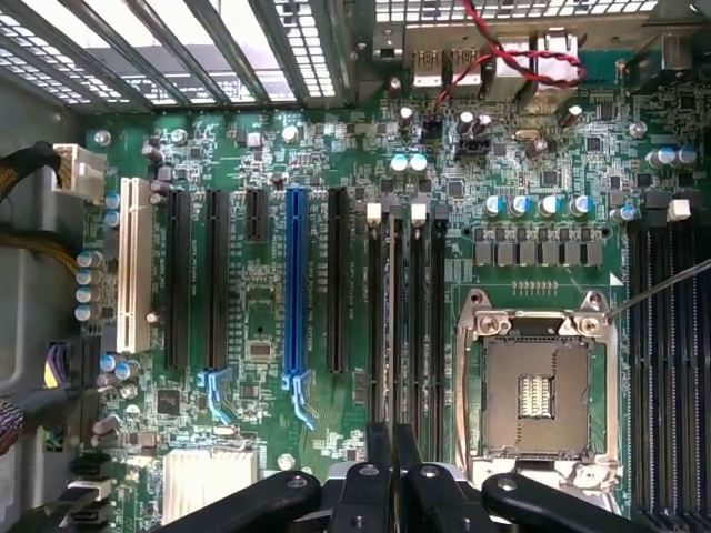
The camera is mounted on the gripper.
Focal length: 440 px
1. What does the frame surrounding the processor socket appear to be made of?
Silver-coloured metal.
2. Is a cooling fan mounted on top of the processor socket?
No, it is not.
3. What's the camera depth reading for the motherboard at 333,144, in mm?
222 mm.
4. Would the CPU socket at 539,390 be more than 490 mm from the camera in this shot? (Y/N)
N.
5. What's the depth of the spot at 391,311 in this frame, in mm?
214 mm.
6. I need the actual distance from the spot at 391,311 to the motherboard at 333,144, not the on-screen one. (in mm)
89 mm.
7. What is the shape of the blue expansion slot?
The blue expansion slot is a long, narrow rectangle.
